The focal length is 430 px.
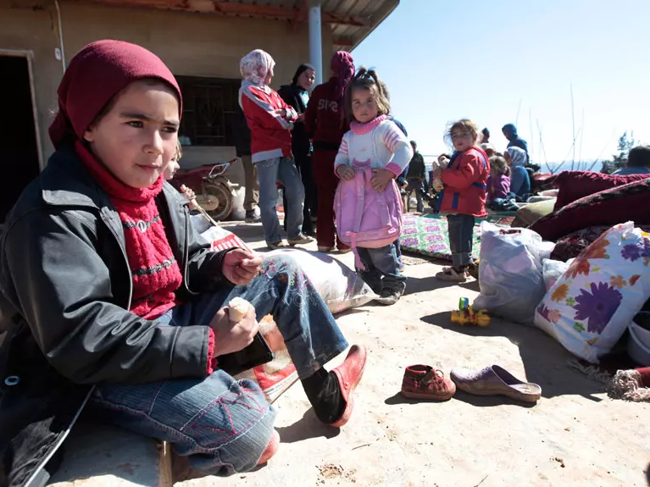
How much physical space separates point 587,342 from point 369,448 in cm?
139

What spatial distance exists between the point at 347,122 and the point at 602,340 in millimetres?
2706

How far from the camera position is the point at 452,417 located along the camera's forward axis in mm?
1796

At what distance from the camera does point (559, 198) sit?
3555 mm

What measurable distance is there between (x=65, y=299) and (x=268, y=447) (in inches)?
30.5

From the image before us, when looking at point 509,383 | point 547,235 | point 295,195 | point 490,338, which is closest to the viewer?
point 509,383

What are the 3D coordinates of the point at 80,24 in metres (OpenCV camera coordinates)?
(-3.30, -2.97, 6.01)

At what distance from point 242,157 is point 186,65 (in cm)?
164

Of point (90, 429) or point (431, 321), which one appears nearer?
point (90, 429)

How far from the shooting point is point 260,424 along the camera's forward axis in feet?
3.84

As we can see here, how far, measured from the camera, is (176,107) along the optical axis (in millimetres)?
1264

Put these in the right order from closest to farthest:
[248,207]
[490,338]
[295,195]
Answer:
[490,338], [295,195], [248,207]

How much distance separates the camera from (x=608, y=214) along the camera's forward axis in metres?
2.89

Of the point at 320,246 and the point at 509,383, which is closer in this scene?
the point at 509,383

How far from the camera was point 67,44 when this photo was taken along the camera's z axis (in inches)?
235

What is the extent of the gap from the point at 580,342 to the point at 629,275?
433mm

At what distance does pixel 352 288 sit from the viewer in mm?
2909

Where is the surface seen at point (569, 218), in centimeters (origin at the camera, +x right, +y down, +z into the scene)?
(181, -18, 314)

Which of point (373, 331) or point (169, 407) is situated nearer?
point (169, 407)

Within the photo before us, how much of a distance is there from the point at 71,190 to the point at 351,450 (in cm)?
125

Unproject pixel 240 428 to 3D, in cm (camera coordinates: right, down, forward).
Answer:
(-22, 47, 112)

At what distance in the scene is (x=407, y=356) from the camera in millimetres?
2347

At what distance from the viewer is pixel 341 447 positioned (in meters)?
1.61
